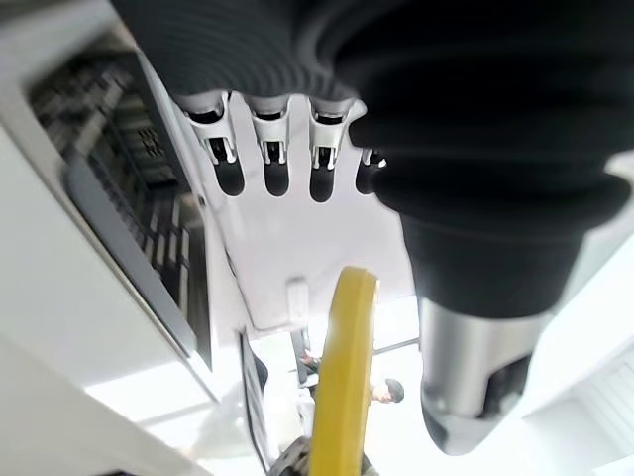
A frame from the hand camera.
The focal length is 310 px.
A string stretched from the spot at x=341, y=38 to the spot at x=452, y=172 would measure 0.03 m.
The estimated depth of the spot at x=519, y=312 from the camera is 0.07 m.
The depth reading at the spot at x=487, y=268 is 0.07 m.
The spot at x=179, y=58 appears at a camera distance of 0.07 m.
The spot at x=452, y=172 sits 0.06 m from the camera.
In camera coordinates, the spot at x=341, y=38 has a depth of 0.06 m.
